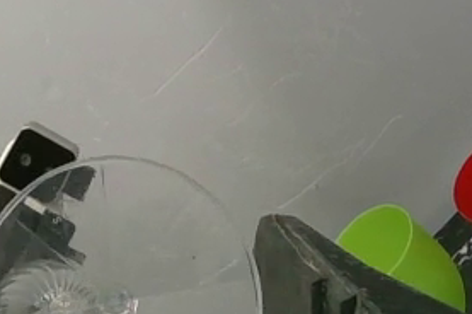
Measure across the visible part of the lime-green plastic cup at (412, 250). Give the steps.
Actual size ~ 8.8 cm
Edges: (354, 220), (459, 274)
Size in pixels = sqrt((459 - 354)**2 + (274 - 220)**2) = 118 px
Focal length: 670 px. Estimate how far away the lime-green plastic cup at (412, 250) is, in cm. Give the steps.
Depth = focal length * actual size / size in pixels = 670 * 8.8 / 118 = 50.0 cm
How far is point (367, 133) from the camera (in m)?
0.71
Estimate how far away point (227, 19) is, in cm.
66.9
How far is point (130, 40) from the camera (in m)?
0.67
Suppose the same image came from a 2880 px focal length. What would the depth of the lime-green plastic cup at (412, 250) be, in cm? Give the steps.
Depth = focal length * actual size / size in pixels = 2880 * 8.8 / 118 = 214.8 cm
